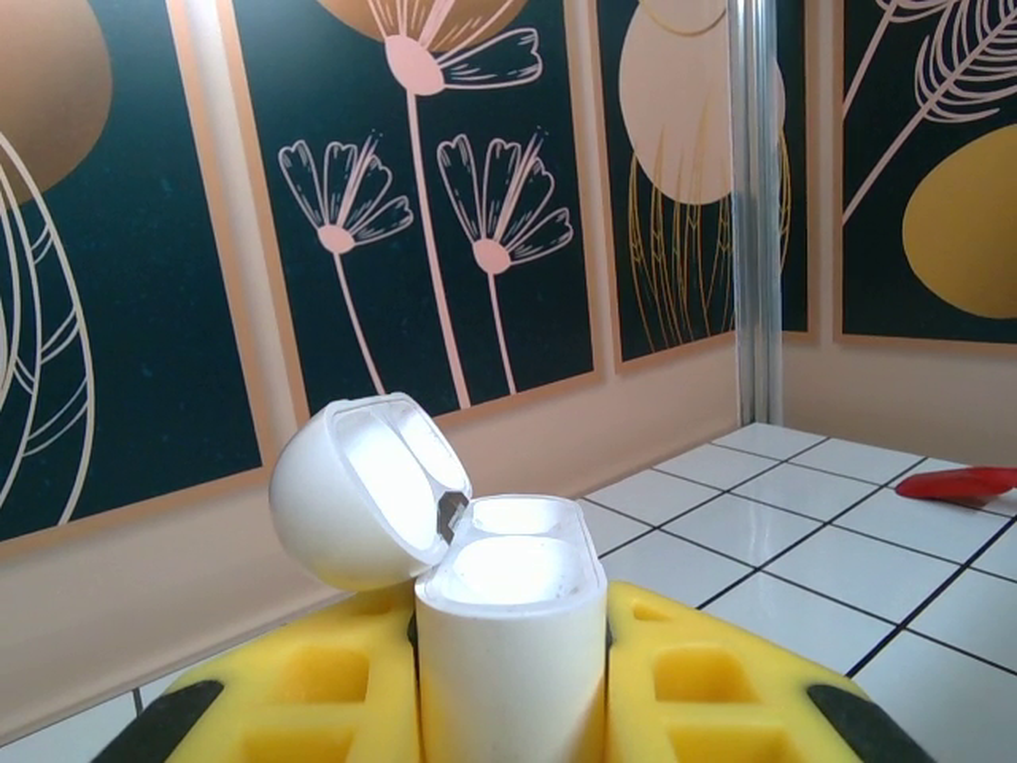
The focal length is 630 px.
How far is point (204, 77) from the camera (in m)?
0.430
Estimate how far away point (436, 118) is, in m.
0.534
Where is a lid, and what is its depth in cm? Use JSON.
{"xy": [369, 488], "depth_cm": 8.5}
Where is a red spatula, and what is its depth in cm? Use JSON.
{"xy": [973, 485], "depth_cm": 52.2}
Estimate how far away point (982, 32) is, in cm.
57.7
